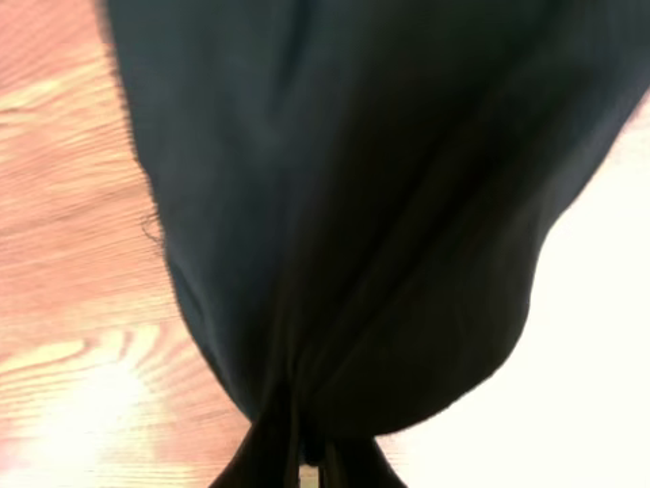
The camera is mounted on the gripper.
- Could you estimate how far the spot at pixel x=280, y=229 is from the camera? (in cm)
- It's about 22.3 cm away.
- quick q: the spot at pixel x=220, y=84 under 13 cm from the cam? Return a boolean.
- false
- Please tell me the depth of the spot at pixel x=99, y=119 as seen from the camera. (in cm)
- It's 23.7 cm away.
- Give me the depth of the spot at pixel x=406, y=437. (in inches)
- The depth is 10.8 in.
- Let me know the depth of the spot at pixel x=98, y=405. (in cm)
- 33.1 cm from the camera.
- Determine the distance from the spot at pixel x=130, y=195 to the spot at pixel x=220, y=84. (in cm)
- The distance is about 8.9 cm.
